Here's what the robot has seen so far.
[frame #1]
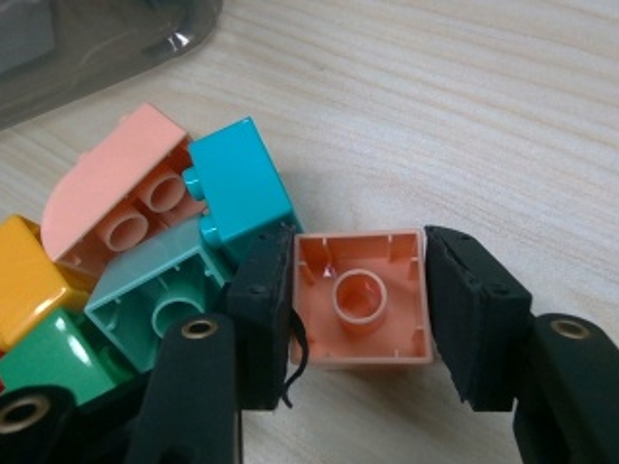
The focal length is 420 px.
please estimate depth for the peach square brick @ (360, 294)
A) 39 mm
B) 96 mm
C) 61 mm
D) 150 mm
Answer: B
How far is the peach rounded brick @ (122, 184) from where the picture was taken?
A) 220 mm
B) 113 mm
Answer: B
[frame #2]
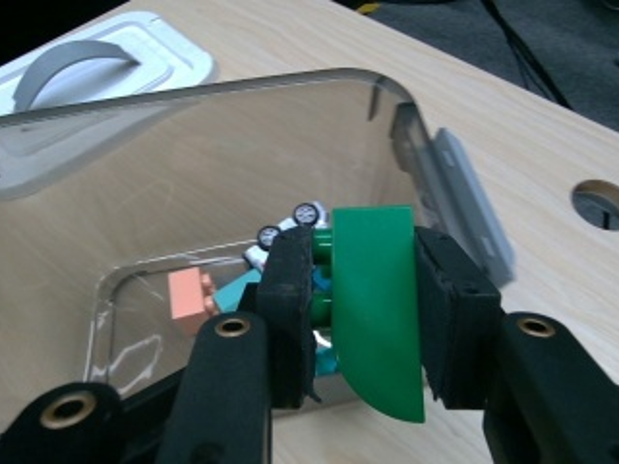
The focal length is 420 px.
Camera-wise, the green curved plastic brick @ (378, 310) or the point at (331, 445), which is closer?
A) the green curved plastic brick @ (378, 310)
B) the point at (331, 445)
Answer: A
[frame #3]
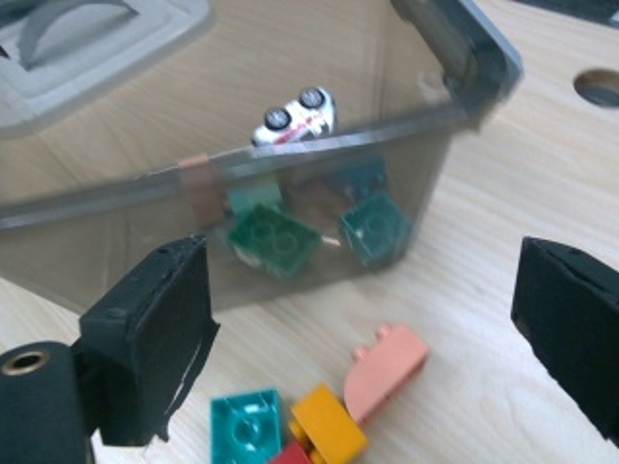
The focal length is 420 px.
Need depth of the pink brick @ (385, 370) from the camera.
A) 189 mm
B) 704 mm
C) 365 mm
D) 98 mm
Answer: A
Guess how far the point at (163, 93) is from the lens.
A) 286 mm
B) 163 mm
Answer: A
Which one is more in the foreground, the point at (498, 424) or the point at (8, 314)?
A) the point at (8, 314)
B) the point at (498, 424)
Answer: B
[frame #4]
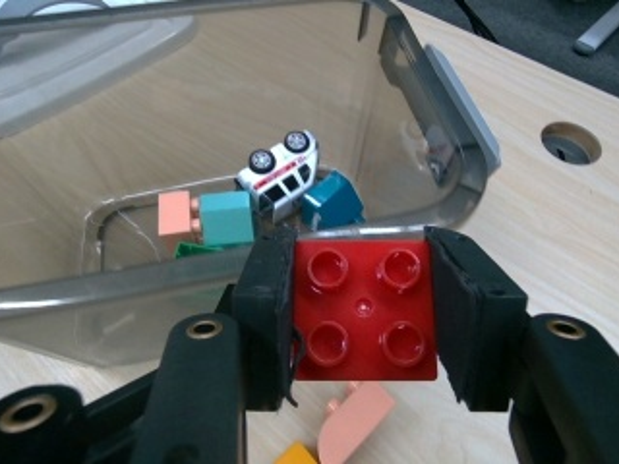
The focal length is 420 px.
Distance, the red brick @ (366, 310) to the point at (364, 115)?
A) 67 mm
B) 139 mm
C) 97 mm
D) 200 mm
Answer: D
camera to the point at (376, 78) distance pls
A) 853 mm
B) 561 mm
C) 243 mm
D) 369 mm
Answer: C
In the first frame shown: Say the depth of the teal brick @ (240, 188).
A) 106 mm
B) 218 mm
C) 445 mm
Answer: A
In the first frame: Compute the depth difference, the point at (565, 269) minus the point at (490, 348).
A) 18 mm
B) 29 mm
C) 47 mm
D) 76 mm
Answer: C
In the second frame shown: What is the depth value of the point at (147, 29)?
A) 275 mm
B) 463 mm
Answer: B
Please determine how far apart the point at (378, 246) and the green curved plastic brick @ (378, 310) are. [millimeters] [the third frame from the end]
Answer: 15 mm.
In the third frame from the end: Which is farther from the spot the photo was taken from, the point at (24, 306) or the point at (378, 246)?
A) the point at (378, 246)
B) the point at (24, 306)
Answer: B
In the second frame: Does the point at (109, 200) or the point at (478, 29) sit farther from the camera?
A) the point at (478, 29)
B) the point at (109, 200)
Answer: A
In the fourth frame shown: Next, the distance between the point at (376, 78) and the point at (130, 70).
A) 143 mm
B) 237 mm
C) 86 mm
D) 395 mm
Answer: A
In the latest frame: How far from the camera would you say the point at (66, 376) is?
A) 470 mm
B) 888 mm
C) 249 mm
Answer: C
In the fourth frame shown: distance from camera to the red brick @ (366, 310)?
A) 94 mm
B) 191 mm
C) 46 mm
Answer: A
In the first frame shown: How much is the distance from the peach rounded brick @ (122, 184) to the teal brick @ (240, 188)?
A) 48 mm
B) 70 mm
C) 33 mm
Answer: C
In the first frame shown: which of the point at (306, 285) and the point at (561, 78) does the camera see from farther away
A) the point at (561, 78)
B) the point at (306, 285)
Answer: A
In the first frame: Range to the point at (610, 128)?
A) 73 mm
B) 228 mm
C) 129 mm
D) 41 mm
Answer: C
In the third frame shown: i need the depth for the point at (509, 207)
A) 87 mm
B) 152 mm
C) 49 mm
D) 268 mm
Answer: D
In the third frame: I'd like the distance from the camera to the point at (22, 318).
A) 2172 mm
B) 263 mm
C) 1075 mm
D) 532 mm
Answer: B
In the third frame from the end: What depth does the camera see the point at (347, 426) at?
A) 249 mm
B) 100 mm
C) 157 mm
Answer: A
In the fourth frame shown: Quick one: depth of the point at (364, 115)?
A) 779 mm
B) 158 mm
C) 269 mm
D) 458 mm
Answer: C
